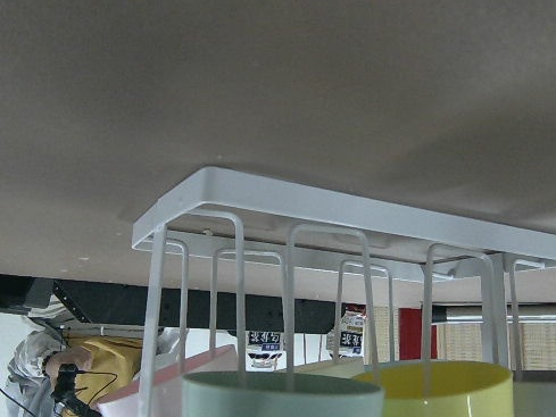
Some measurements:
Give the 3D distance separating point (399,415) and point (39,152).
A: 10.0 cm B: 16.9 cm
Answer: B
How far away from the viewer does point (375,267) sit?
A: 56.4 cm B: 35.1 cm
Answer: B
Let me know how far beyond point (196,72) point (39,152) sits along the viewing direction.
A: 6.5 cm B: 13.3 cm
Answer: A
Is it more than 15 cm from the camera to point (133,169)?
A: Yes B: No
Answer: A
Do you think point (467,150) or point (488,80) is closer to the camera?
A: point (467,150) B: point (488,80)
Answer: B
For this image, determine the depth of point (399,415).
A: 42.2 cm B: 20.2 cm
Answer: B
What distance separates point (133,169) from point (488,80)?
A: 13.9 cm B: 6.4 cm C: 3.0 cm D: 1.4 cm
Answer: A
